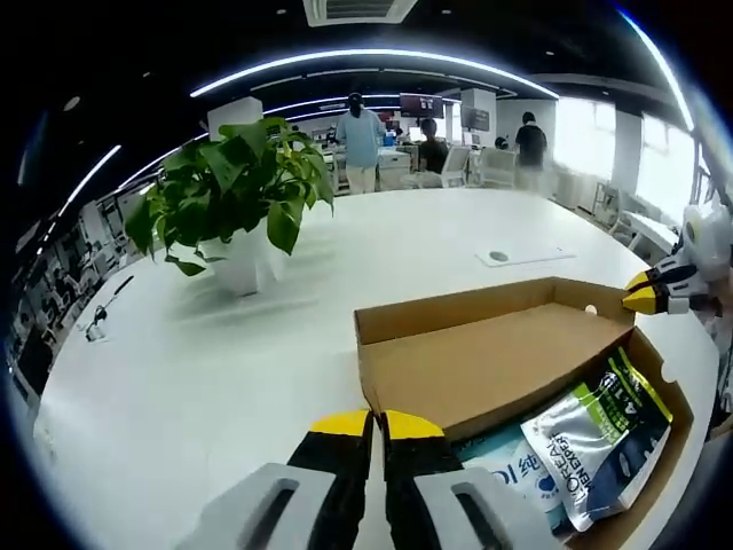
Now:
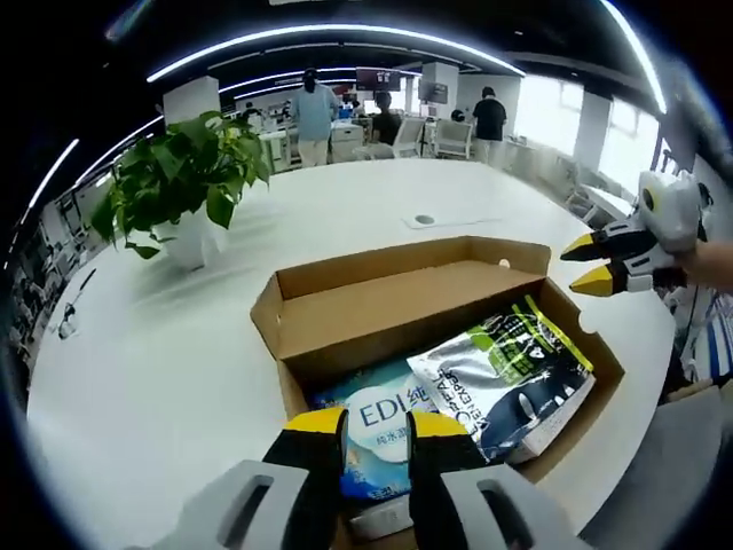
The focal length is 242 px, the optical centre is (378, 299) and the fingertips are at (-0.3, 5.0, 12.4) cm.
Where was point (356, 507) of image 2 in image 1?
out of view
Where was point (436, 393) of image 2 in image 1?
[549, 461]
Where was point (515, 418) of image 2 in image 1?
[616, 478]
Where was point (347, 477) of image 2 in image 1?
out of view
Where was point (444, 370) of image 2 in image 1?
[556, 436]
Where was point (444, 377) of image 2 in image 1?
[556, 443]
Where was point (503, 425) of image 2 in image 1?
[606, 486]
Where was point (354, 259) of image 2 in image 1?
[440, 302]
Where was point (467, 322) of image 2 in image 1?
[573, 381]
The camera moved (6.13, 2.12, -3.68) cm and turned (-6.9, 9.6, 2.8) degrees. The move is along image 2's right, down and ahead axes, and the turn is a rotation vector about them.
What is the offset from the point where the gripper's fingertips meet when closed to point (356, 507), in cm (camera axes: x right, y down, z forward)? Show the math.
In image 1: out of view, so can't triangulate
Estimated depth ≈ 13.6 cm
Right of the camera ≈ -1.7 cm
Down from the camera ≈ 16.2 cm
From the fingertips = (right, down, depth) - fingertips = (-1.7, 16.2, 13.6) - (-0.3, 5.0, 12.4) = (-1.4, 11.2, 1.2) cm
Between the fingers? no
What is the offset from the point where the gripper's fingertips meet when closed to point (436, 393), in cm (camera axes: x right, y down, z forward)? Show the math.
In image 1: (549, 461)
Lens distortion: too large to triangulate
Estimated depth ≈ 18.3 cm
Right of the camera ≈ 4.8 cm
Down from the camera ≈ 7.7 cm
From the fingertips = (right, down, depth) - fingertips = (4.8, 7.7, 18.3) - (-0.3, 5.0, 12.4) = (5.1, 2.7, 5.9) cm
Between the fingers? no
